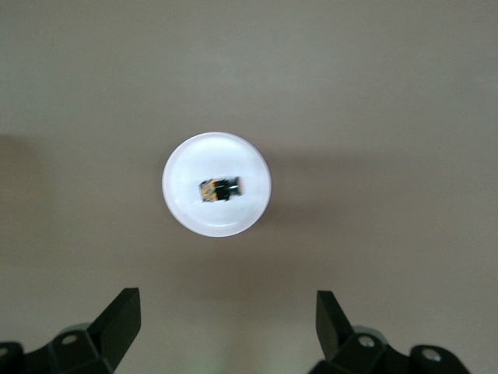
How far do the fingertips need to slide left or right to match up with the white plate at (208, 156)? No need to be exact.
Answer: 2in left
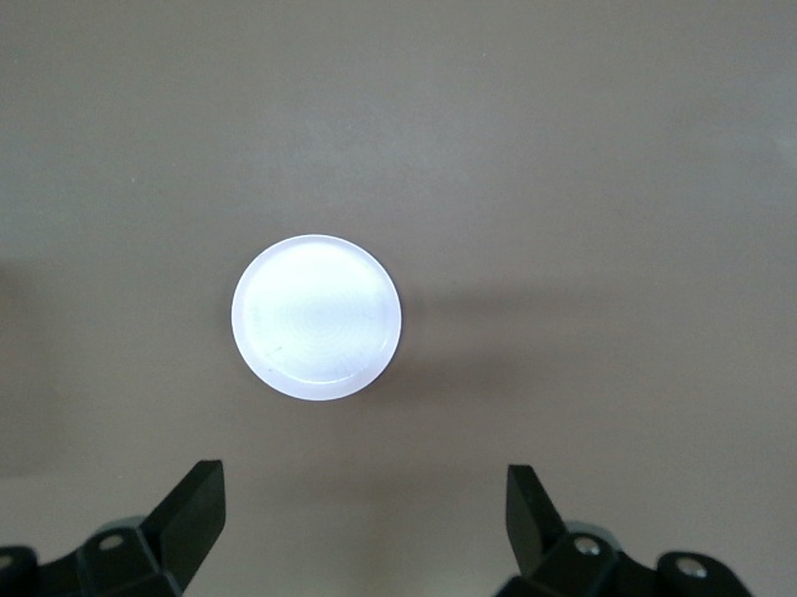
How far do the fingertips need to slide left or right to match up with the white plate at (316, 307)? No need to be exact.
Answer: 3in left
